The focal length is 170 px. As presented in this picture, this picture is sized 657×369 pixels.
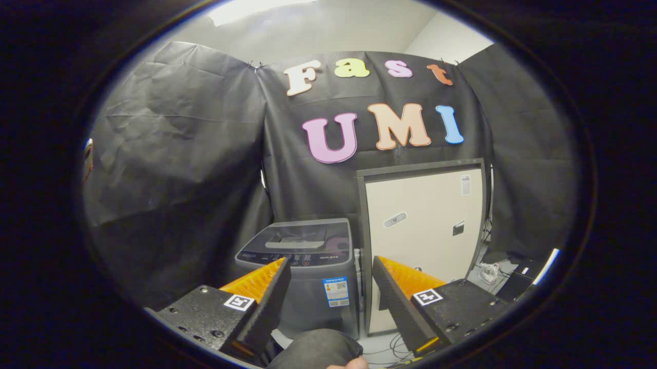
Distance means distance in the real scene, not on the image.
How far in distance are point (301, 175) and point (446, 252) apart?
75.1 cm

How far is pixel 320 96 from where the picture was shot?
31.14 inches

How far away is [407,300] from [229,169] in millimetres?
734

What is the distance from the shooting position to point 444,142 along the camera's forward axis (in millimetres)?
759

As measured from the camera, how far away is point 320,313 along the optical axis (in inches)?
15.04

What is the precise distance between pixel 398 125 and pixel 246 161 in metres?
0.790

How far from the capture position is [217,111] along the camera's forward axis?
520 mm

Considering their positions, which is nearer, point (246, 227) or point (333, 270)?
point (333, 270)

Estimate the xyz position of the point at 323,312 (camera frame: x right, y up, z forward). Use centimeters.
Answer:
(-2.8, -42.3, 38.2)

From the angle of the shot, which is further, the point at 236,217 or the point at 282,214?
the point at 282,214

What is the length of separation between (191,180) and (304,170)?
553mm

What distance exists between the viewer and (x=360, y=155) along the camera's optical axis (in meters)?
0.817

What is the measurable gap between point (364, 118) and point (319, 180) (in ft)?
1.464

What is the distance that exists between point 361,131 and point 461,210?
63.9 cm

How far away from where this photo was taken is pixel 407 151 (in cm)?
78.7

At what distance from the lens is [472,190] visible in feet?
1.115

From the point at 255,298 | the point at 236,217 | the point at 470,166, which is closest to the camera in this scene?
the point at 255,298

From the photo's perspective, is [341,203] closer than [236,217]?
No

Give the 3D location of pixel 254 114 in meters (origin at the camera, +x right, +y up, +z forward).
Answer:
(-0.416, 0.474, 0.741)

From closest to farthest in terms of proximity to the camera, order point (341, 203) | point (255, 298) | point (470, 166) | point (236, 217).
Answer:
point (255, 298), point (470, 166), point (236, 217), point (341, 203)

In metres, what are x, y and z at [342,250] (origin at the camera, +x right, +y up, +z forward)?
(0.028, -0.199, 0.461)

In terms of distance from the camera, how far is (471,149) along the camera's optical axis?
741 millimetres

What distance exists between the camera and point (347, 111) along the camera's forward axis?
2.607ft
